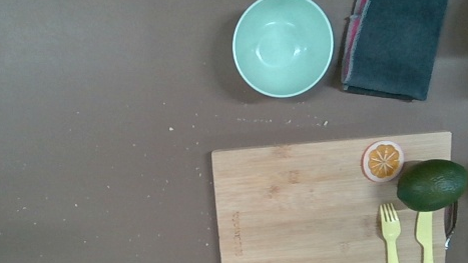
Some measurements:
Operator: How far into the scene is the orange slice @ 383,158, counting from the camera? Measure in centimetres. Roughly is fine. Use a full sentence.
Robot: In camera coordinates, the orange slice @ 383,158 has a depth of 53 centimetres.
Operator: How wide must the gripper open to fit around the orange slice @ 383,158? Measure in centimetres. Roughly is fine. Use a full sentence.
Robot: For the orange slice @ 383,158, the width is 6 centimetres.
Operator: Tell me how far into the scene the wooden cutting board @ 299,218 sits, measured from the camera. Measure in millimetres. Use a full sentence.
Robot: From where the picture was taken, the wooden cutting board @ 299,218 is about 550 millimetres away.
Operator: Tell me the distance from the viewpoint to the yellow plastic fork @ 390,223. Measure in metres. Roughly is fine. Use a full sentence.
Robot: Along the camera's viewing axis, the yellow plastic fork @ 390,223 is 0.54 metres out.
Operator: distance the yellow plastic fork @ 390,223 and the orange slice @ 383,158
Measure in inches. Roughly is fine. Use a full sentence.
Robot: The yellow plastic fork @ 390,223 and the orange slice @ 383,158 are 4 inches apart.
